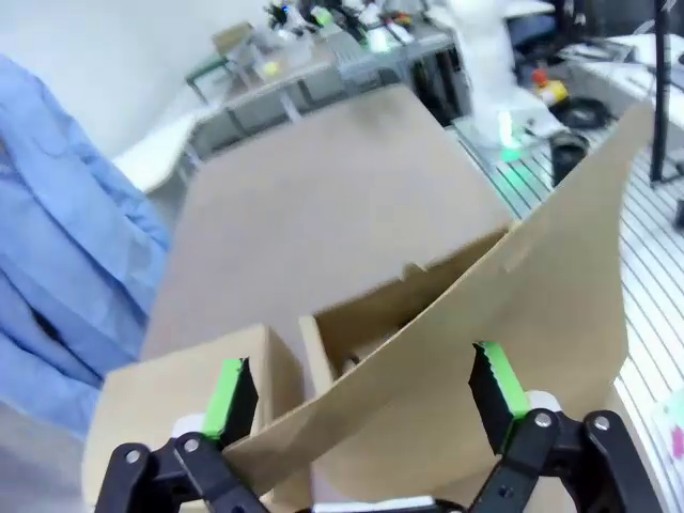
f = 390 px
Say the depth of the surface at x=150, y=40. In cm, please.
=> 243.5 cm
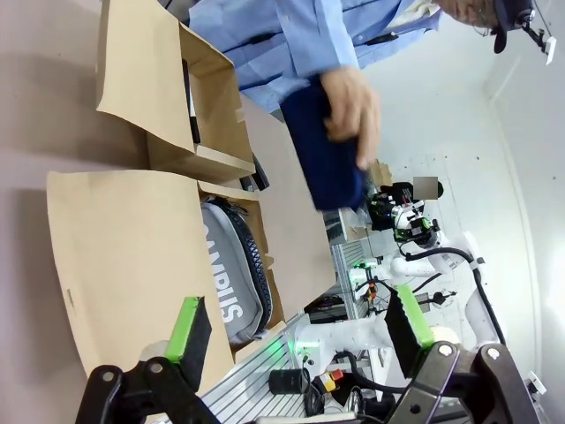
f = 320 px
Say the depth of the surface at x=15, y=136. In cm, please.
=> 24.2 cm
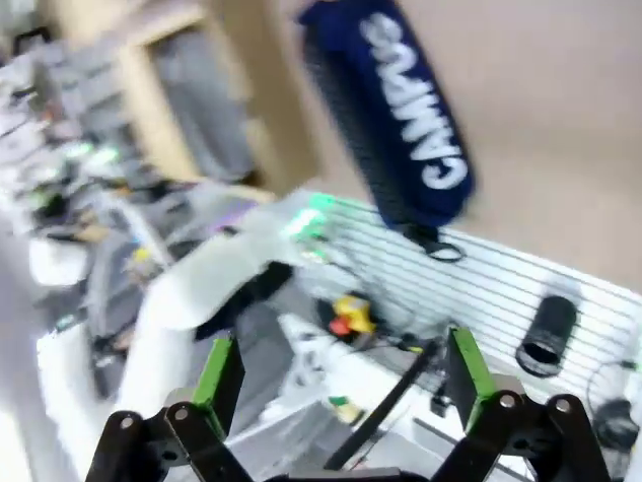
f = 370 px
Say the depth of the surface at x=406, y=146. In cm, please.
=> 29.4 cm
